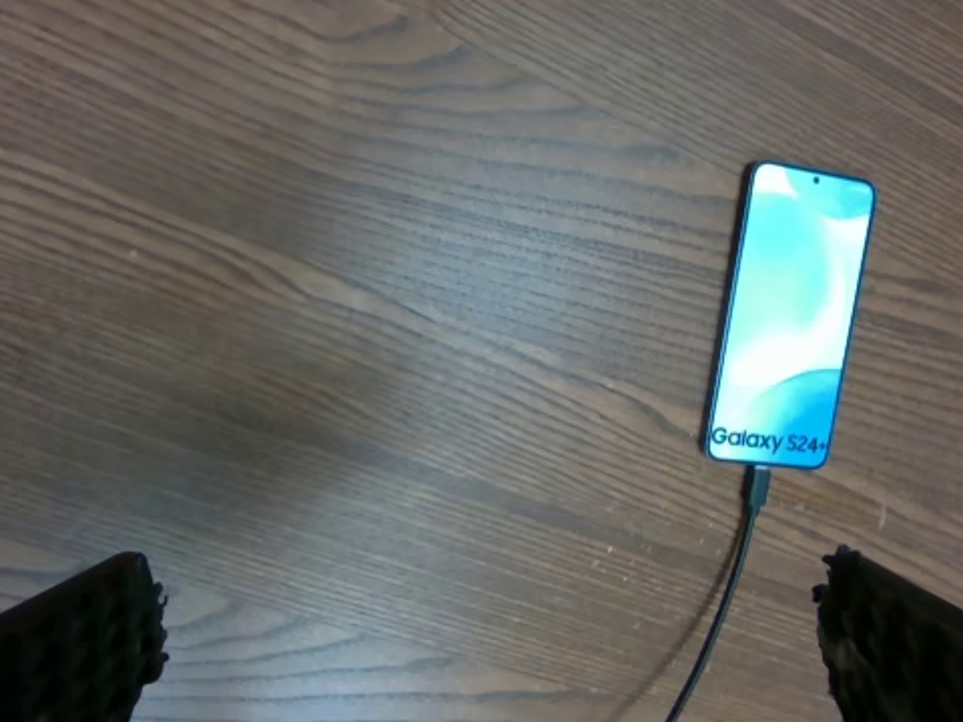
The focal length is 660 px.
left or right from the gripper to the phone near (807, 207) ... right
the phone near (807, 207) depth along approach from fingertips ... 0.267 metres
